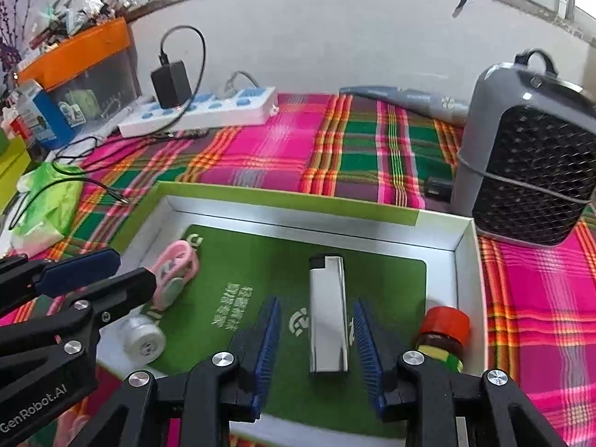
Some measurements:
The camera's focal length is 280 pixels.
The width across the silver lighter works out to 0.8 inches.
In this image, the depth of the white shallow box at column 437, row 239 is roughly 7.1 inches.
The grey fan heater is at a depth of 4.8 inches.
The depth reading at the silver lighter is 6.2 inches.
